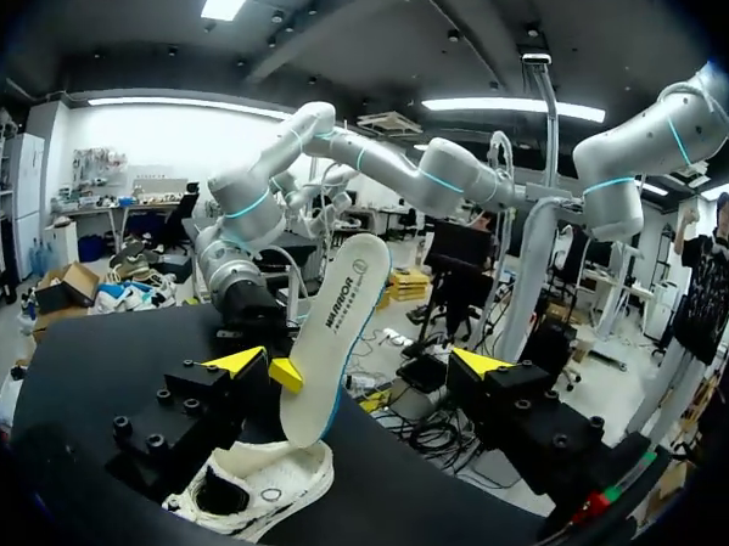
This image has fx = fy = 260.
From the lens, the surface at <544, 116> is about 290.3 centimeters away.
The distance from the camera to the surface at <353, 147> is 62.4 centimeters.
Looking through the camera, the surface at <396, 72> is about 332.1 centimeters away.
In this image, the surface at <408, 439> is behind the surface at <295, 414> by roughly 73.5 centimeters.
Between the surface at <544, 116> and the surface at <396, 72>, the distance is 264.8 centimeters.
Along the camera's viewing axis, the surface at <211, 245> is 40.9 centimeters out.
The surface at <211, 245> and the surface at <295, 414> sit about 33.2 centimeters from each other.
